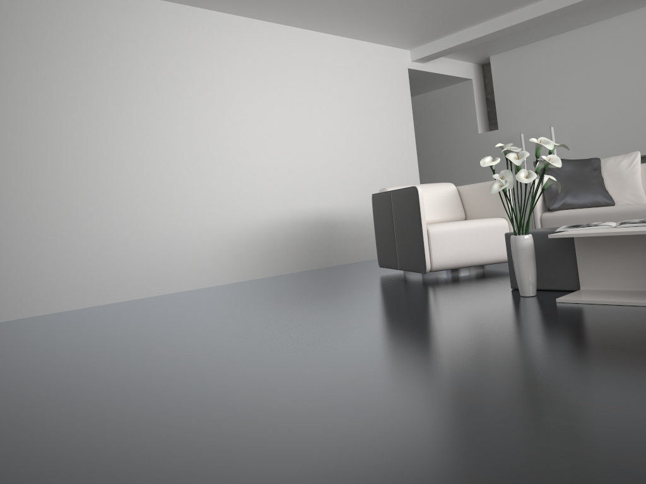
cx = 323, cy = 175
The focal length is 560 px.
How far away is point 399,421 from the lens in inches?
50.8

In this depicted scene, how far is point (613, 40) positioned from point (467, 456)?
651cm

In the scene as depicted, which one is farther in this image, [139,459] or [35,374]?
[35,374]

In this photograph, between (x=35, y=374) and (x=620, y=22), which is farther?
(x=620, y=22)

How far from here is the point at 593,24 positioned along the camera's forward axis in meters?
6.58

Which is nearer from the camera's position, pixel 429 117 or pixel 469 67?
pixel 469 67

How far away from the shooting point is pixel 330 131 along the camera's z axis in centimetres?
593

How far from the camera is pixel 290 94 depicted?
5.62 meters

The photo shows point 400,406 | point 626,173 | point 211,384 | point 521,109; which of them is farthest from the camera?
point 521,109

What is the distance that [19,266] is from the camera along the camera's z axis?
3844mm

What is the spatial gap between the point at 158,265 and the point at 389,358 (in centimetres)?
306

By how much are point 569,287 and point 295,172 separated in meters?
3.16

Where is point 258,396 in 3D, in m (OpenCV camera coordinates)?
(-0.18, 0.63, 1.58)

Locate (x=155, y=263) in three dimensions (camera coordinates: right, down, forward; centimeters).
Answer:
(-135, 71, 449)

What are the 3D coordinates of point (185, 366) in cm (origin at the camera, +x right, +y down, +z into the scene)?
(-50, 69, 202)

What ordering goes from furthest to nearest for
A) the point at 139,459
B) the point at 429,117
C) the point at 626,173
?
the point at 429,117 → the point at 626,173 → the point at 139,459

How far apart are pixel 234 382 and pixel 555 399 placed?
93 cm

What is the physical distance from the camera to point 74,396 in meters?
1.75

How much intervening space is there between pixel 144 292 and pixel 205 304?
37.8 inches

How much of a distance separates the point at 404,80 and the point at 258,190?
264cm

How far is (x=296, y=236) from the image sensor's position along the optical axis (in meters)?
5.45

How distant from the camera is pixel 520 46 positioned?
7.26m

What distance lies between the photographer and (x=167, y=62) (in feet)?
15.6
